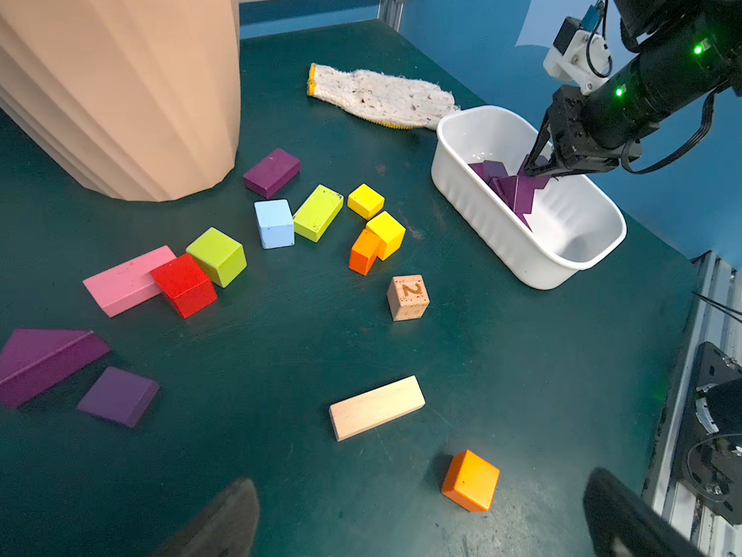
Q: How much should the claw move across and up or down to aim at the orange cube at (469,487)? No need to be exact.
A: 4 cm to the right and 14 cm down
Q: Compute the up-down displacement of the purple cube at (266,178) from the gripper's pointing axis in the end effector's frame. No need to be exact.
A: 3 cm up
Q: The purple cube at (266,178) sits on which side of the fingers, left or right?
A: left
Q: How far does the hand have to reach forward to get level with the white storage bin at (577,223)? No need to be exact.
A: around 39 cm
Q: how far to the numbered wooden cube at (407,295) from the fingertips
No need to be exact.
A: around 21 cm
Q: I want to know how far the orange cube at (469,487) is from the camera. No need to be exact.
A: around 24 cm
